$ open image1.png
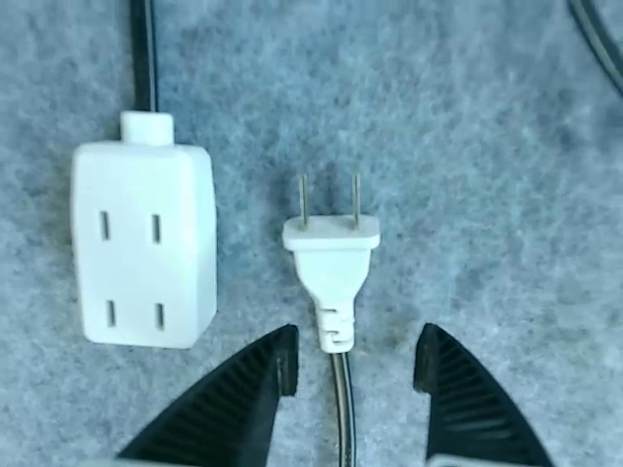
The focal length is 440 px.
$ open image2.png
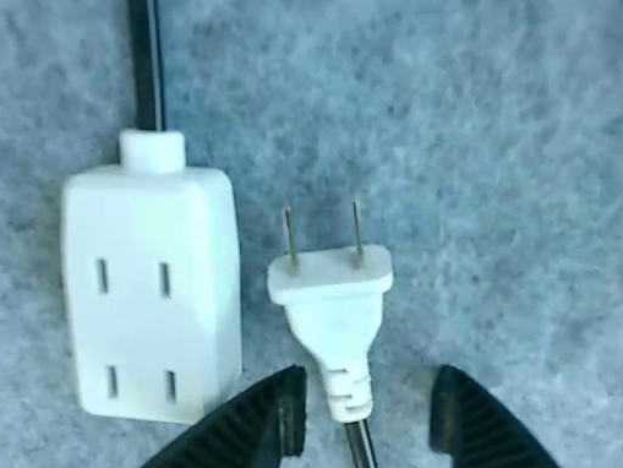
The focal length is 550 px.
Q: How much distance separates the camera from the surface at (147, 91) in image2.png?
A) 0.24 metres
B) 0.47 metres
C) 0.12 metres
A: C)
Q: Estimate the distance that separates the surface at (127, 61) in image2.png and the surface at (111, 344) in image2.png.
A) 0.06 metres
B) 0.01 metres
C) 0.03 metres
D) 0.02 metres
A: A)
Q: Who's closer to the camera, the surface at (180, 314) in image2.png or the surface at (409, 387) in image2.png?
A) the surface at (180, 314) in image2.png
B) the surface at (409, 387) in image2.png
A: A)
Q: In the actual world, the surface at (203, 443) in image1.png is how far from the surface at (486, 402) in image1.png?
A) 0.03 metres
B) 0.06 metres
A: B)
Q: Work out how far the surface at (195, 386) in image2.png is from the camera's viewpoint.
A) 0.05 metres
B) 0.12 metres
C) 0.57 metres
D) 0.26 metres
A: B)
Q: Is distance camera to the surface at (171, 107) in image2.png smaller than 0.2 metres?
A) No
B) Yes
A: B)
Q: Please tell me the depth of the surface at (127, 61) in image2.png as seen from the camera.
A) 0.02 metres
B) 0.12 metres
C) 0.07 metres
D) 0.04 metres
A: B)
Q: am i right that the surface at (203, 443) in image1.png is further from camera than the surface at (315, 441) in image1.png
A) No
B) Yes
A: A)
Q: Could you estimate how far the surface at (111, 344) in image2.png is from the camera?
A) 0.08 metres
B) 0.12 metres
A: B)
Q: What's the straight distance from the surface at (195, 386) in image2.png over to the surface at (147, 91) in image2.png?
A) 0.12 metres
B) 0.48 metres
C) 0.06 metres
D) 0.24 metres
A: C)
